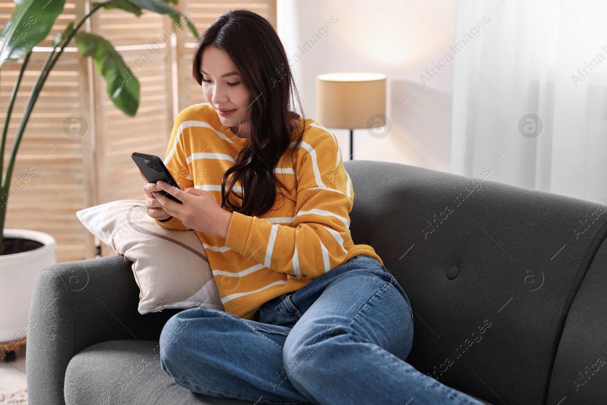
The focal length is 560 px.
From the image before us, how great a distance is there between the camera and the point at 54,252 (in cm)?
207

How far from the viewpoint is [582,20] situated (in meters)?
1.67

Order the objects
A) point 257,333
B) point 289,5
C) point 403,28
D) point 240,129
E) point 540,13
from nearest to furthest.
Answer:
point 257,333 < point 240,129 < point 540,13 < point 403,28 < point 289,5

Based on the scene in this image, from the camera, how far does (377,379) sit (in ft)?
3.11

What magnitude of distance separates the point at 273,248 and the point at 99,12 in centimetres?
191

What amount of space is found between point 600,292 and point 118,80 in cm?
175

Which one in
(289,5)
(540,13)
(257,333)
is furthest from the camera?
(289,5)

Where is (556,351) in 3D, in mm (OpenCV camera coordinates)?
(501, 294, 1104)

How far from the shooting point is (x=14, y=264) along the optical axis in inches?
75.3

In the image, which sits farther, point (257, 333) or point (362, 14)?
point (362, 14)

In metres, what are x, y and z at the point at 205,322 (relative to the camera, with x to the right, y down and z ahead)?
(-0.19, 0.23, 1.06)

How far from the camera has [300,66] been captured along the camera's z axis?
9.63 ft

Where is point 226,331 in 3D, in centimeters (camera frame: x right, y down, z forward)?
(-15, 25, 107)

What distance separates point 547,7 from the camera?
5.79 ft

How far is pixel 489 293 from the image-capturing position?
3.97ft

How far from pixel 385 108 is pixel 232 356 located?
1.62 metres

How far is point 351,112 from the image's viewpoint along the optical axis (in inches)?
91.7

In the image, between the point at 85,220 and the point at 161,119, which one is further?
the point at 161,119

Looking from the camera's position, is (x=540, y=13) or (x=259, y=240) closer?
(x=259, y=240)

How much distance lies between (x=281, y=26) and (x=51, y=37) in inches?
44.4

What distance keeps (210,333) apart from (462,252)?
1.98 feet

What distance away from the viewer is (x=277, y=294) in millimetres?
1275

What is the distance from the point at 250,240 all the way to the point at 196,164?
0.97 ft
